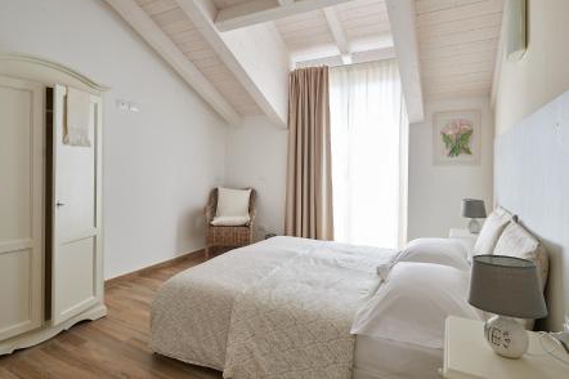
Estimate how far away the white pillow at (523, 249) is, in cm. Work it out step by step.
Endpoints: (499, 236), (548, 273)
True span: about 25.5 cm
Span in the image = sqrt((548 - 499)^2 + (273 - 236)^2) = 61 px
Focal length: about 330 px
Distance = focal length * true span / span in the image = 330 * 25.5 / 61 = 138.0 cm
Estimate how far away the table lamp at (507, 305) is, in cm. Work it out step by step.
Endpoints: (507, 256), (507, 358)
True span: about 28.8 cm
Span in the image = 358 - 256 = 102 px
Distance = focal length * true span / span in the image = 330 * 28.8 / 102 = 93.2 cm
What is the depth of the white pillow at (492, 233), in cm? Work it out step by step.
Endpoints: (502, 207), (474, 255)
True span: about 32.4 cm
Span in the image = sqrt((502 - 474)^2 + (255 - 207)^2) = 56 px
Distance = focal length * true span / span in the image = 330 * 32.4 / 56 = 190.9 cm
